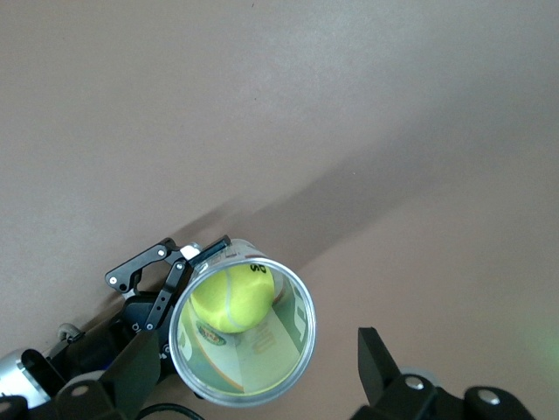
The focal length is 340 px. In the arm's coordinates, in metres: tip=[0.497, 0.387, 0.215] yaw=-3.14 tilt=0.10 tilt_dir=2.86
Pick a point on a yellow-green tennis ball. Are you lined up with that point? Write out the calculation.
Yellow-green tennis ball: at (233, 299)
Going straight down, the gripper lands at: (254, 278)
Offset right in the picture ≈ -0.015 m
Offset up in the picture ≈ -0.013 m
Picture right, in the arm's axes = (cos(yaw), sin(yaw)) = (cos(-3.14), sin(-3.14)) = (-1.000, -0.002)
Picture up, in the arm's axes = (-sin(yaw), cos(yaw)) = (0.002, -1.000)
Move = offset right × picture right + offset up × picture up = -0.015 × (-1.000, -0.002) + (-0.013) × (0.002, -1.000) = (0.015, 0.013) m
Target = tip + move = (0.497, 0.387) + (0.015, 0.013) = (0.512, 0.400) m
Distance to move = √(0.015² + 0.013²) = 0.01985 m
Lined up (within 0.02 m)? 0.01985 < 0.02, so yes
